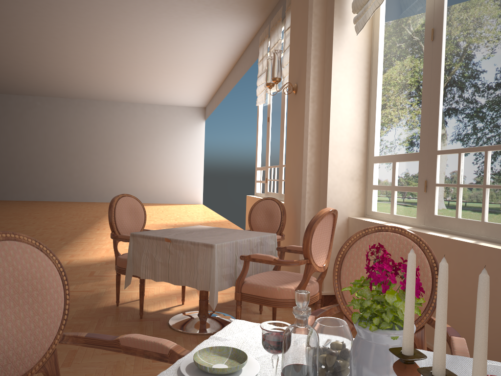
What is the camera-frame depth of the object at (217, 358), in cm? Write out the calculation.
Opposite edges: (193, 359), (247, 359)
Physical size across the view ≈ 11.6 cm
Size in the image = 247 − 193 = 54 px
Focal length ≈ 430 px
Depth = focal length × physical size ÷ size in the image = 430 × 11.6 ÷ 54 = 92.4 cm
